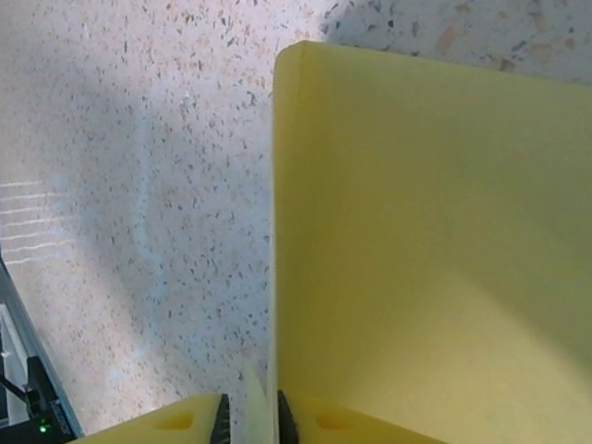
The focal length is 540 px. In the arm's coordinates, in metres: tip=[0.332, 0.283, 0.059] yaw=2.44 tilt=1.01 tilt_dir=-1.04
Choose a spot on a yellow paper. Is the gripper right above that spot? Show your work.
Yellow paper: at (480, 241)
Going straight down, the gripper lands at: (433, 352)
Error right in the picture: about 0.009 m
Error up in the picture: about 0.026 m
Picture right, in the arm's axes = (cos(yaw), sin(yaw)) = (cos(2.44), sin(2.44)) = (-0.764, 0.645)
Picture up, in the arm's axes = (-sin(yaw), cos(yaw)) = (-0.645, -0.764)
Move = error right * picture right + error up * picture up = 0.009 * (-0.764, 0.645) + 0.026 * (-0.645, -0.764) = (-0.024, -0.014) m
Target = tip + move = (0.332, 0.283) + (-0.024, -0.014) = (0.308, 0.269) m
Length of the move = sqrt((-0.024)^2 + (-0.014)^2) = 0.028 m
Lined up (within 0.02 m)? 0.028 >= 0.02, so no
